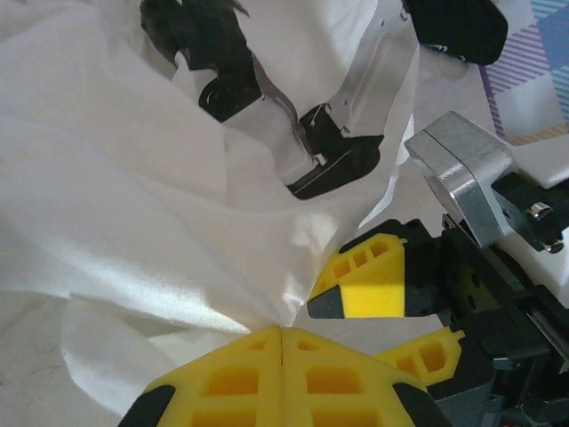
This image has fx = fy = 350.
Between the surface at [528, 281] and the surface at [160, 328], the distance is 16.1 centimetres.
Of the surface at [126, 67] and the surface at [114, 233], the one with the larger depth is the surface at [126, 67].
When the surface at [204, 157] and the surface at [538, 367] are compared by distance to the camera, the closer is the surface at [538, 367].
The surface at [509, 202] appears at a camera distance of 11.3 centimetres.
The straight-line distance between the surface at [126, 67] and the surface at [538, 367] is 21.9 centimetres.
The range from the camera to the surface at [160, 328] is 15.3 centimetres.
